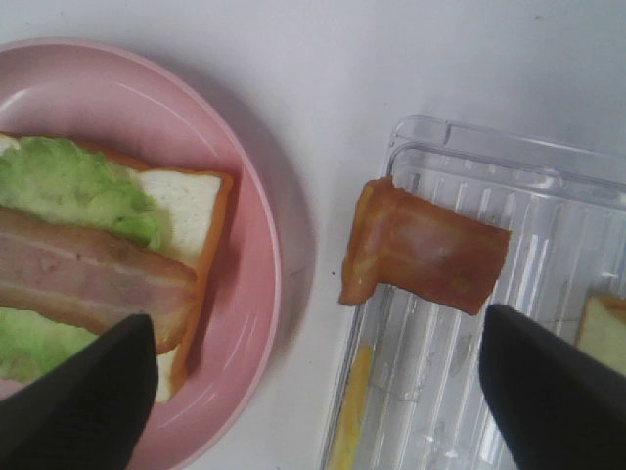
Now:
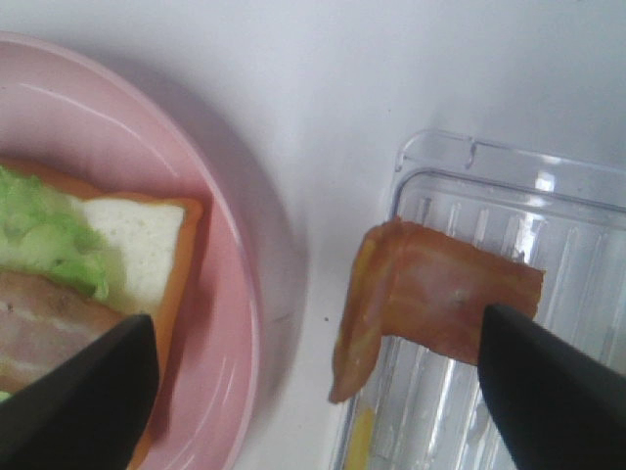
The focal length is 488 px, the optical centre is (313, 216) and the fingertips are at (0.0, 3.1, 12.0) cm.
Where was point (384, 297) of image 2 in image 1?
[380, 241]
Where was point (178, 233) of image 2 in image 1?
[215, 198]
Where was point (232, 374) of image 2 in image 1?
[256, 315]
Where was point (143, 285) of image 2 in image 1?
[187, 239]
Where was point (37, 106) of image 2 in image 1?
[99, 97]
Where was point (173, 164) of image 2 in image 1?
[211, 143]
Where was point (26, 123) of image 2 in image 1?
[90, 111]
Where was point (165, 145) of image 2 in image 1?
[205, 127]
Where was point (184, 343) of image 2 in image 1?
[216, 291]
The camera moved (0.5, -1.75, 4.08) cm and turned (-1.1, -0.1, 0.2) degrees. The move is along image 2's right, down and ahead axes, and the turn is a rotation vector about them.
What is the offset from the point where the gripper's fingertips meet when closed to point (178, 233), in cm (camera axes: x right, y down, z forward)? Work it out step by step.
Match in image 1: (215, 198)
Lens distortion: small
Corrected for the turn = (215, 198) rotated by (1.1, 0.1, -0.2) degrees = (216, 189)
Parallax in y = 189 - 233 = -44 px
Pixels from centre = 189 - 216 = -27 px
Depth = (focal length · move down - pixels from centre · move ahead) / parallax = (488 · (-1.75) - (-27) · 4.08) / (-44) = (-854 - (-110.16)) / (-44) = -743.84 / (-44) = 16.9 cm
Right of the camera = (x - centre x) · depth / focal length = (178 - 313) · 16.9 / 488 = -4.7 cm
Down from the camera = (y - centre y) · depth / focal length = (233 - 216) · 16.9 / 488 = 0.6 cm
Offset = (right, down, depth) - fingertips = (-4.7, 0.6, 16.9) - (0.0, 3.1, 12.0) = (-4.7, -2.5, 4.9) cm
Between the fingers? no
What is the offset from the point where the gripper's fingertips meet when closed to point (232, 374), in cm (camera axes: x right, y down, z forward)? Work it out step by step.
Match in image 1: (256, 315)
Lens distortion: small
Corrected for the turn = (256, 315) rotated by (1.1, 0.1, -0.2) degrees = (257, 305)
Parallax in y = 305 - 374 = -69 px
Pixels from centre = 305 - 216 = 89 px
Depth = (focal length · move down - pixels from centre · move ahead) / parallax = (488 · (-1.75) - 89 · 4.08) / (-69) = (-854 - 363.12) / (-69) = -1217.12 / (-69) = 17.6 cm
Right of the camera = (x - centre x) · depth / focal length = (232 - 313) · 17.6 / 488 = -2.9 cm
Down from the camera = (y - centre y) · depth / focal length = (374 - 216) · 17.6 / 488 = 5.7 cm
Offset = (right, down, depth) - fingertips = (-2.9, 5.7, 17.6) - (0.0, 3.1, 12.0) = (-2.9, 2.6, 5.6) cm
Between the fingers? no
